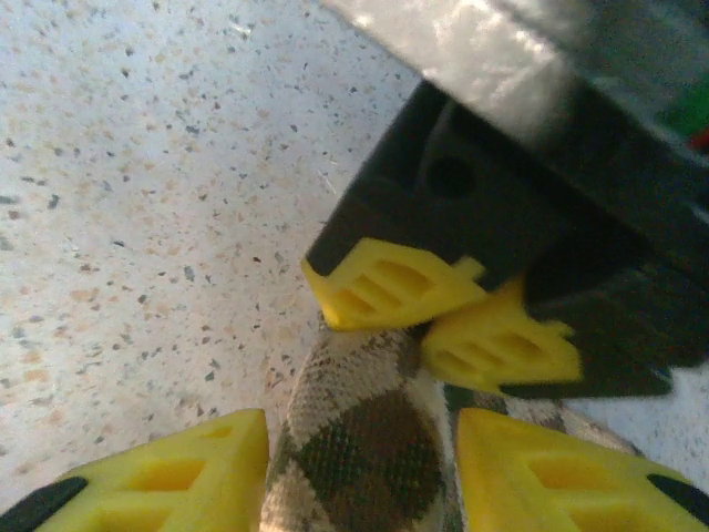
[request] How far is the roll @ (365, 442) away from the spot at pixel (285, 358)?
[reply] 1.8 in
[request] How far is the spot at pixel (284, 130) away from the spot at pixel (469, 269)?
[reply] 4.4 in
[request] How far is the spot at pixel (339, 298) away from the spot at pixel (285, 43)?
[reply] 4.7 in
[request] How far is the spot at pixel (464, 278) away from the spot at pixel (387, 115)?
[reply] 5.2 in
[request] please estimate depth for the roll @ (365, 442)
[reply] 3.5 in
